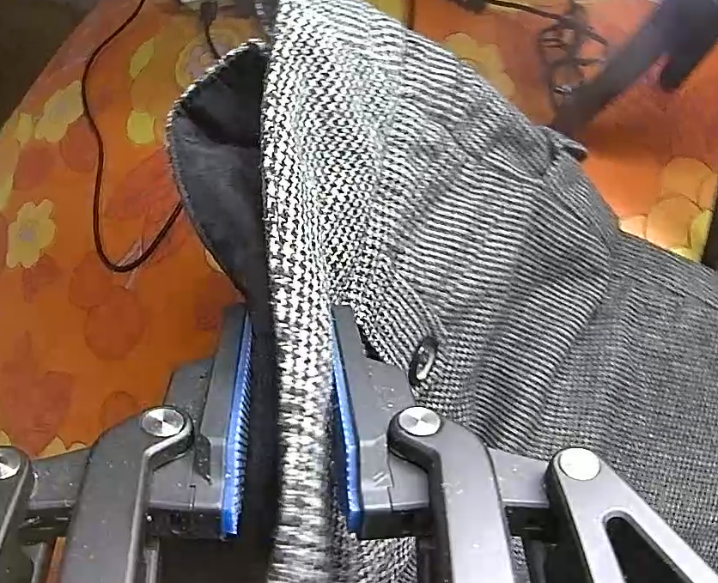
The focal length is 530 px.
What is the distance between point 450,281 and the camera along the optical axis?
0.168m

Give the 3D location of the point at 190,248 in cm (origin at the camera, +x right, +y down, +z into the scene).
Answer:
(-11.3, -2.8, 34.6)

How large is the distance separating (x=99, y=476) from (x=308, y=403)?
40mm

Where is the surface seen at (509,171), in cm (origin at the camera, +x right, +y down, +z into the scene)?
(5.7, -4.3, 19.0)

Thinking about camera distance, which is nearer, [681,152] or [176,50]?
[681,152]

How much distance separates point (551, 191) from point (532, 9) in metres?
0.171

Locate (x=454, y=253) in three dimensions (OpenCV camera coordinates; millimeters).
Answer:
(31, -12, 170)

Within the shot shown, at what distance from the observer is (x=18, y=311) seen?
1.246ft

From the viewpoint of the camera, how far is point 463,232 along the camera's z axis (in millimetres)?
173

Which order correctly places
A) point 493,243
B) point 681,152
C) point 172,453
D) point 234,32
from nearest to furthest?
point 172,453, point 493,243, point 681,152, point 234,32

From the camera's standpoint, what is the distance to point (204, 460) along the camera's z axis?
7.7cm

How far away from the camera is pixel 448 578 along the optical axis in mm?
57

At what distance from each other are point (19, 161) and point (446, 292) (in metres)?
0.451

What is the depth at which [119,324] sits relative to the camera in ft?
1.143

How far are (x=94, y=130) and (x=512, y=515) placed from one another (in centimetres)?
44.1

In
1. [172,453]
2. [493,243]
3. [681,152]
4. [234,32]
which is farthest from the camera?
[234,32]

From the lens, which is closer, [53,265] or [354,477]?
[354,477]

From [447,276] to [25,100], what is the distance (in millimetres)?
501

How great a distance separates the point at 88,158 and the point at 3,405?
22.6 cm

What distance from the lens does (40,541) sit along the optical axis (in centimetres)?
6.5

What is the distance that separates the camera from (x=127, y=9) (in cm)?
43.3

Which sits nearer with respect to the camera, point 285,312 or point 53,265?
point 285,312

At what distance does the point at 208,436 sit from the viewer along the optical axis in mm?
81
